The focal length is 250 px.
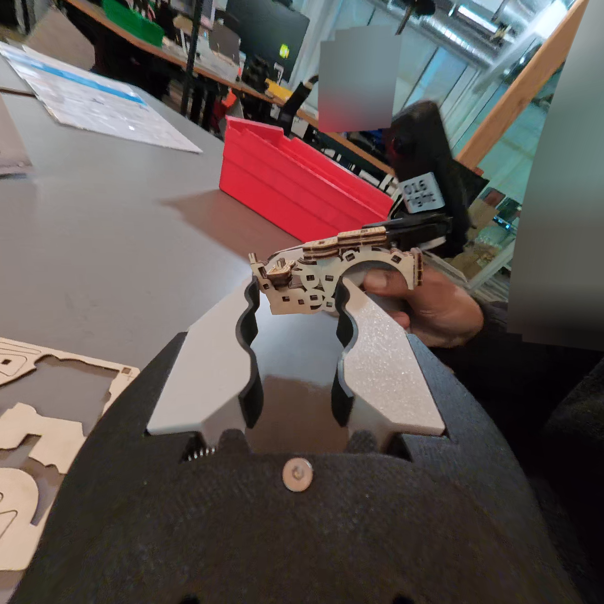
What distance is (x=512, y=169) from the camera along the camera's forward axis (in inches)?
182.59

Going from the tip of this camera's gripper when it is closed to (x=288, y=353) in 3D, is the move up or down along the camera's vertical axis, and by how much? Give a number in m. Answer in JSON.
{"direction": "down", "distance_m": 0.063}

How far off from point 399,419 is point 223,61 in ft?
10.953

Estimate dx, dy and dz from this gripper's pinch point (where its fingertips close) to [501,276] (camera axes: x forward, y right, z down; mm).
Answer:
(4235, 3451, -430)

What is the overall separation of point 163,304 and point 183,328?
1.15 inches

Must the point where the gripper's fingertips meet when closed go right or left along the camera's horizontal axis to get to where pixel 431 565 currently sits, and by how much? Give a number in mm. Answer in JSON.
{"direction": "right", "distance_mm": 20}

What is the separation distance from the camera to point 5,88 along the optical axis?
34.8cm

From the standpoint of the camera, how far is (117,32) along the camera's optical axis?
1.559 metres

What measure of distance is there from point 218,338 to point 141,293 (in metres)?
0.161

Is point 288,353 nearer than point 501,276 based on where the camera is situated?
Yes

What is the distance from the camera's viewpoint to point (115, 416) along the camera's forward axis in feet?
0.211

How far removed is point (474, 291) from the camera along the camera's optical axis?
3.513 meters

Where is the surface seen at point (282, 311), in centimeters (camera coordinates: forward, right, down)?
(15.2, -1.2, 0.6)

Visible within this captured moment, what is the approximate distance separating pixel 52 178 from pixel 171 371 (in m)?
0.322

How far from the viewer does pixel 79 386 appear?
0.146m

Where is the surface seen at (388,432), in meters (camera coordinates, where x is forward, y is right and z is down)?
(0.064, 0.022, 0.033)

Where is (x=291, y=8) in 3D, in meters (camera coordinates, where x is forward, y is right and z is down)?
(4.390, -0.188, -5.082)

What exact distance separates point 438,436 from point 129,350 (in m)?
0.189

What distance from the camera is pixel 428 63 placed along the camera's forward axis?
495.3cm

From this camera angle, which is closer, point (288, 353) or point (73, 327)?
point (73, 327)

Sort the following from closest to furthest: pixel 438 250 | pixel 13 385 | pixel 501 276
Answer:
pixel 13 385 → pixel 438 250 → pixel 501 276

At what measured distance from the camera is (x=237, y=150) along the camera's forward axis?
1.243ft

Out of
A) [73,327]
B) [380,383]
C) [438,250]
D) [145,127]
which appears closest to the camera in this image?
[380,383]

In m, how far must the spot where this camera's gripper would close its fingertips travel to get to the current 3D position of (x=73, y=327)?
0.156

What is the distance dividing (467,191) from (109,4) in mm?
2796

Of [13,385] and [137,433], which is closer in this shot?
[137,433]

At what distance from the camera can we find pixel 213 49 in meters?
2.764
